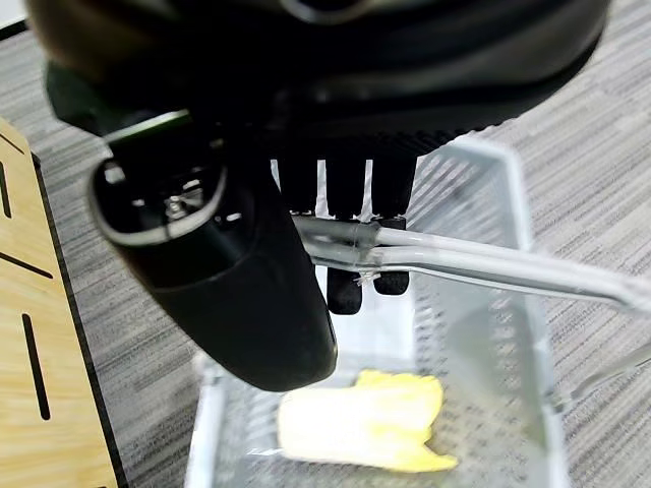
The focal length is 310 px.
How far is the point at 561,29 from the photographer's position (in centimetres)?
4.3

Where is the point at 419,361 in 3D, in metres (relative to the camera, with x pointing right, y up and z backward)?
(0.125, -0.142, -0.399)

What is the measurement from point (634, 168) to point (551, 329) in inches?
21.41

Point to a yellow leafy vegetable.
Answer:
(361, 419)

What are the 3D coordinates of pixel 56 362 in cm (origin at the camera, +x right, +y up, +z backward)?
(-47.0, -19.3, -53.6)

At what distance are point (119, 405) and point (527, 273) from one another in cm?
74.4

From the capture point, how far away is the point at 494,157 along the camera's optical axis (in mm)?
303

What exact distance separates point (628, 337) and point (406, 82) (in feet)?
2.78

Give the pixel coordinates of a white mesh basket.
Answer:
(478, 337)

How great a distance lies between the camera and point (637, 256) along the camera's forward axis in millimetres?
689

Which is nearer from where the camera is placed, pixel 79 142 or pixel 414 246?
pixel 414 246

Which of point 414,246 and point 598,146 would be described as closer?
point 414,246

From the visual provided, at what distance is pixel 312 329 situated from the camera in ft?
0.24

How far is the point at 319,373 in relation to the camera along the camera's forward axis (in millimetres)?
85

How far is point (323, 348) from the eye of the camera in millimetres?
80

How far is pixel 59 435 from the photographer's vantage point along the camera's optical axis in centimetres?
46.2

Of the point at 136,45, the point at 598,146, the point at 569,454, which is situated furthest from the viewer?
the point at 598,146

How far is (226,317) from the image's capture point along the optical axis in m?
0.06

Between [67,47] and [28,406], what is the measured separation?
2.046ft
